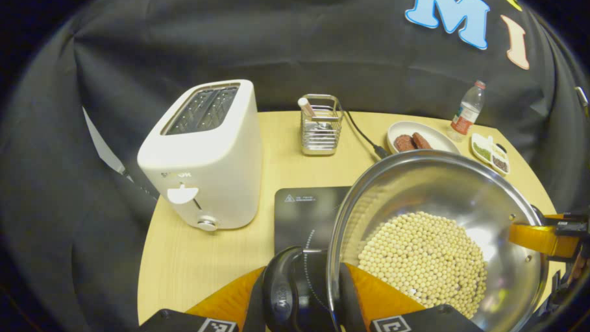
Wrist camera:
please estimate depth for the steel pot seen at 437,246 roughly 188 millimeters
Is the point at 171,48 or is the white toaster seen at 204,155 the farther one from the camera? the point at 171,48
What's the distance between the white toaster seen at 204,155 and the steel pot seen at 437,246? roughly 289 millimeters
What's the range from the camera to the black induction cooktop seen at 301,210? roughly 283 millimeters
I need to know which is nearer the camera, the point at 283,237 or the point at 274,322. the point at 274,322
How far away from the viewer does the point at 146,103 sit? roughly 447 millimeters
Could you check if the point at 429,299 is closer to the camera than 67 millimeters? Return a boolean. false
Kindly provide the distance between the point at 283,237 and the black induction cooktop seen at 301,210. roughly 51 millimeters
